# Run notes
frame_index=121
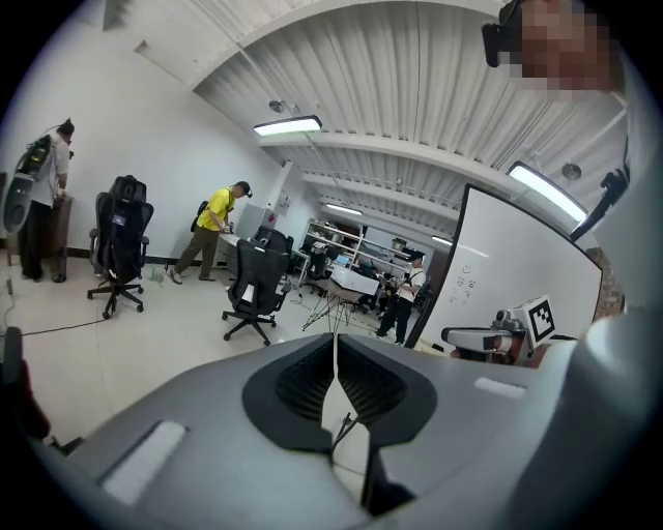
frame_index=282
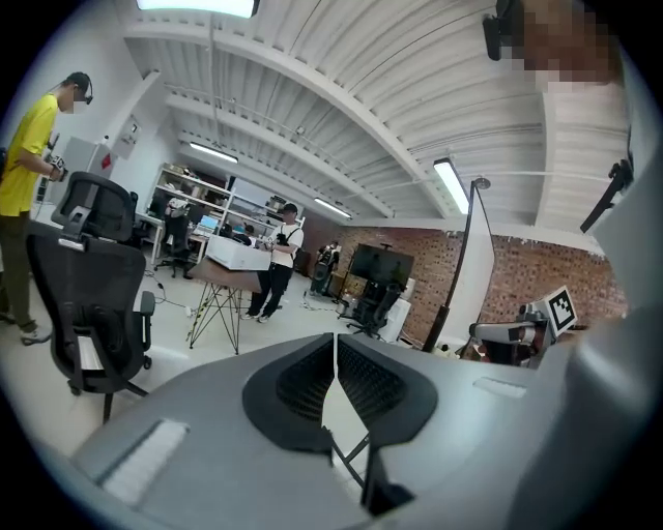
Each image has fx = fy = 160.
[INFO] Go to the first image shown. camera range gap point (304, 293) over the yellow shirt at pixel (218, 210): 5.8 feet.
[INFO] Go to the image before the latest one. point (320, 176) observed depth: 12.4 feet.
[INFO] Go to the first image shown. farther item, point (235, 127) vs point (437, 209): Point (437, 209).
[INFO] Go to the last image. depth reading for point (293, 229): 6.7 feet.
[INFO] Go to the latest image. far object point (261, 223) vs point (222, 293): Point (261, 223).
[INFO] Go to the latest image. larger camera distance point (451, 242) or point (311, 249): Point (311, 249).
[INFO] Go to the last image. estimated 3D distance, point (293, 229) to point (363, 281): 7.4 feet.
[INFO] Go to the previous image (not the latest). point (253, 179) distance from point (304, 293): 9.0 feet.
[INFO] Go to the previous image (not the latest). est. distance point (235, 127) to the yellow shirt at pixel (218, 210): 5.8 feet.
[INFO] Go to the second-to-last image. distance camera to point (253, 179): 9.5 feet.
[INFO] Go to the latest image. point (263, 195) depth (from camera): 13.2 feet.
